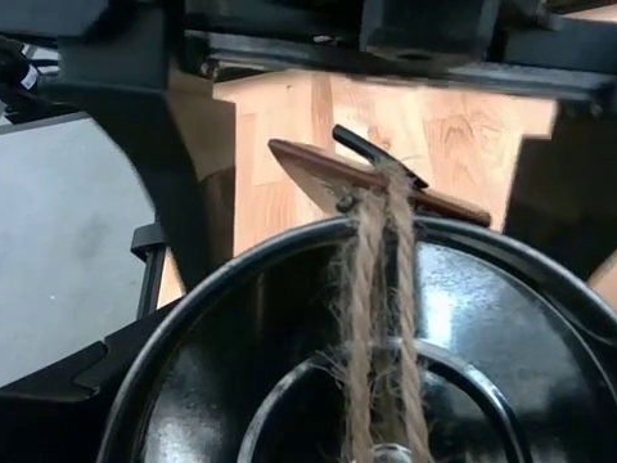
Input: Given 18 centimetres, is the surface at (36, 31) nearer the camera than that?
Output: Yes
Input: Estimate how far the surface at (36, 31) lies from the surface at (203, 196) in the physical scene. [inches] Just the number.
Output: 1.9
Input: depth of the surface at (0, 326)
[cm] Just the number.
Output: 144.3
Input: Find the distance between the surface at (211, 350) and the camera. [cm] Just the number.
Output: 7.5
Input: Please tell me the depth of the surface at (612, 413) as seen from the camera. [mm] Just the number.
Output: 66
